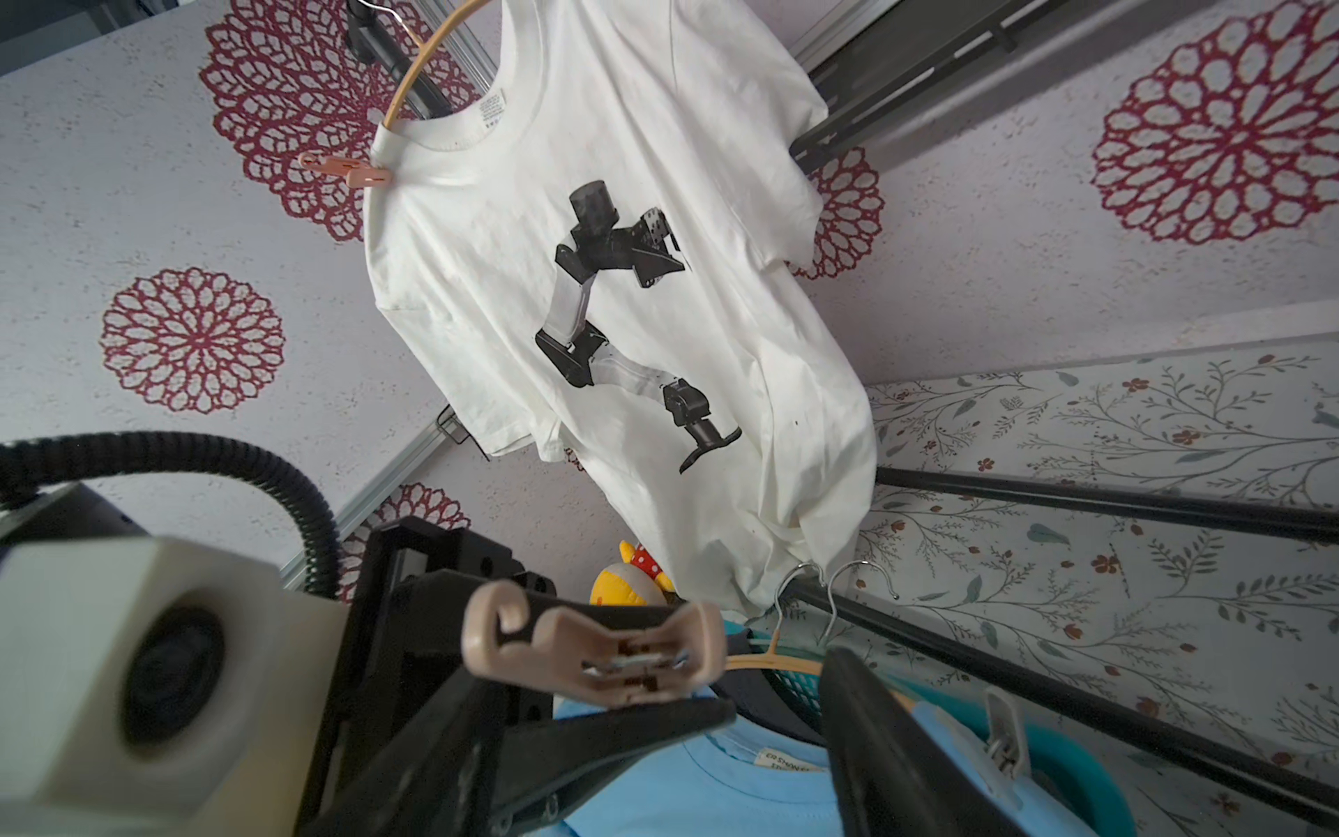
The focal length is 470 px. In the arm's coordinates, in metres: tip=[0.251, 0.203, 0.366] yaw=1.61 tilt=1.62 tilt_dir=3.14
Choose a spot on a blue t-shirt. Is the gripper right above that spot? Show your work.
Blue t-shirt: at (699, 789)
Going straight down, the gripper lands: below the picture
Offset right in the picture ≈ -0.145 m
Offset up in the picture ≈ 0.132 m
Picture right, in the arm's axes = (cos(yaw), sin(yaw)) = (cos(1.61), sin(1.61)) = (-0.039, 0.999)
Picture up, in the arm's axes = (-sin(yaw), cos(yaw)) = (-0.999, -0.039)
Move = offset right × picture right + offset up × picture up = -0.145 × (-0.039, 0.999) + 0.132 × (-0.999, -0.039) = (-0.126, -0.150) m
Target = tip + move = (0.251, 0.203) + (-0.126, -0.150) = (0.125, 0.053) m
Length of the move = √((-0.126)² + (-0.150)²) = 0.196 m
Lined up (within 0.02 m)? 0.196 ≥ 0.02, so no
